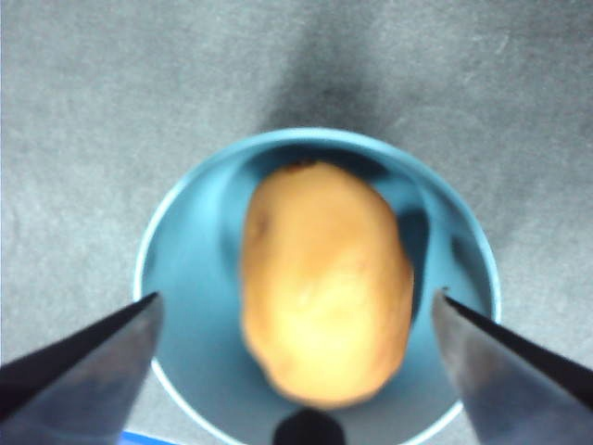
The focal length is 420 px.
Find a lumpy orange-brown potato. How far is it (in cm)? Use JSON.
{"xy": [328, 273], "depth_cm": 13.0}
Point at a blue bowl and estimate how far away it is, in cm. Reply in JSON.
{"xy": [188, 257], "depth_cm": 16.1}
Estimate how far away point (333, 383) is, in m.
0.140
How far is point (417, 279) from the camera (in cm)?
18.0
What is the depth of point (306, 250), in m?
0.132
